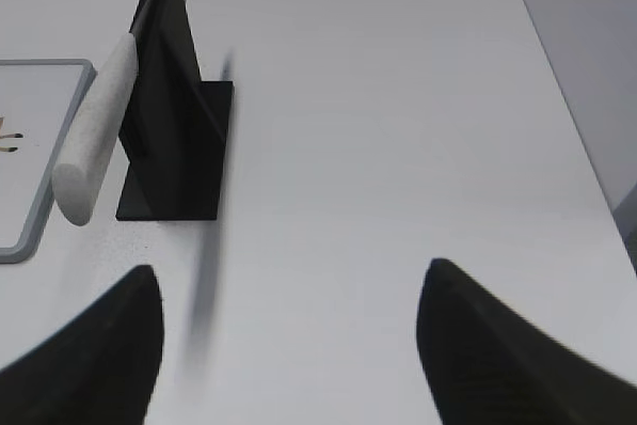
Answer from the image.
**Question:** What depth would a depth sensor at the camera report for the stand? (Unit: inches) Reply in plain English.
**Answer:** The estimated depth of the stand from the camera is 15.3 inches.

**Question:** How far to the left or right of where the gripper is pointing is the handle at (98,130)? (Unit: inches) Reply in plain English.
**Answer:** Measured left/right from the fingertips, the handle at (98,130) sits 3.7 inches to the left.

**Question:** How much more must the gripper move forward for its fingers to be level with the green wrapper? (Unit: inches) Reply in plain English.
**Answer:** I can't spot any green wrapper.

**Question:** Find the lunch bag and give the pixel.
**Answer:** This photo doesn't show any lunch bag.

